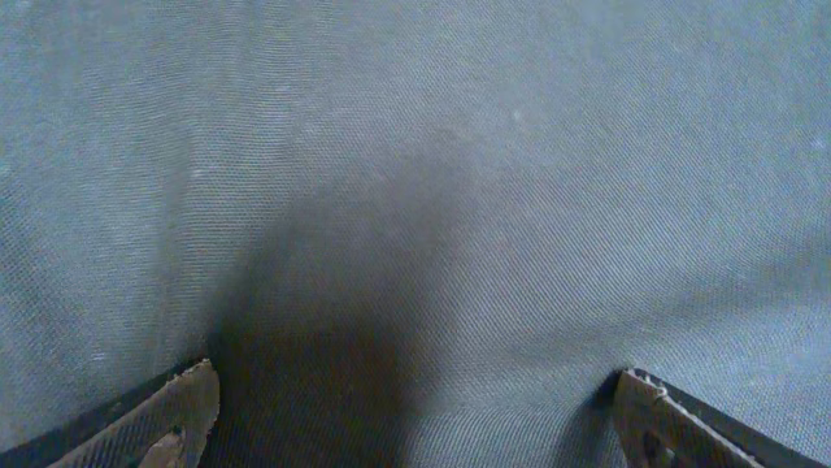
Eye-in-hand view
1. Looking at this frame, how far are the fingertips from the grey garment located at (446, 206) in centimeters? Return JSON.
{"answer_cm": 4}
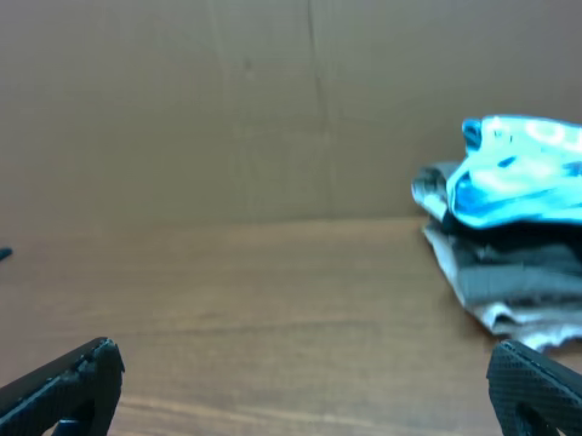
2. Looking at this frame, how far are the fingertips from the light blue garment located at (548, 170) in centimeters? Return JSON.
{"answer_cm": 32}
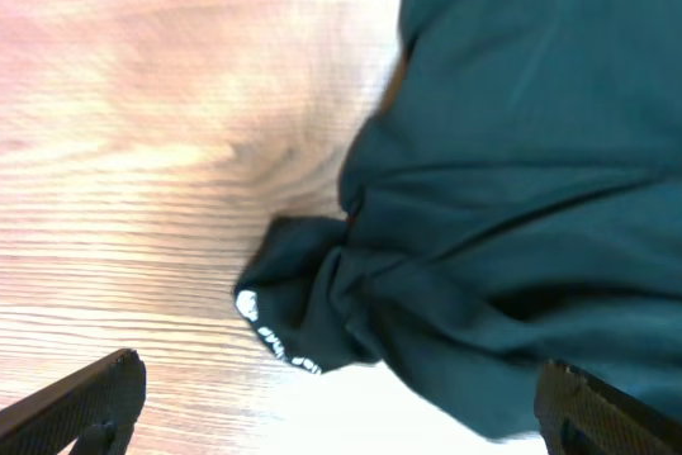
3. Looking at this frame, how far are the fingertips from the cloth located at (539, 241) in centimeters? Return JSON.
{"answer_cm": 19}
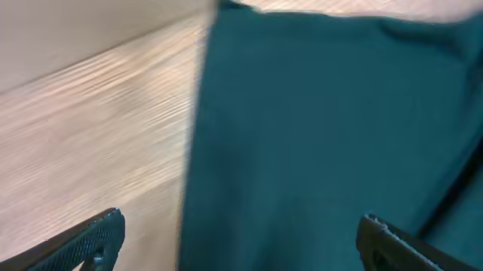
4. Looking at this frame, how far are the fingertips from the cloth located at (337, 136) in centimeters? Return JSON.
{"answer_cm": 17}
